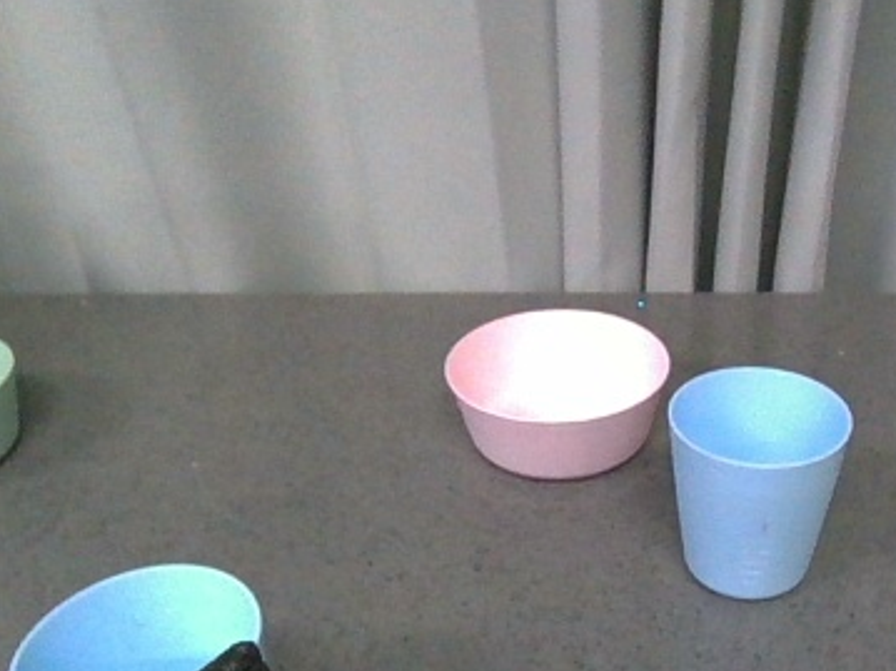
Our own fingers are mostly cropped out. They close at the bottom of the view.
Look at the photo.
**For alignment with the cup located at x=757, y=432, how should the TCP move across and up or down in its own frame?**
It's 6.6 cm to the right and 15.6 cm down in the gripper's frame.

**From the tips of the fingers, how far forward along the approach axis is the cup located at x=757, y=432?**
32.5 cm forward.

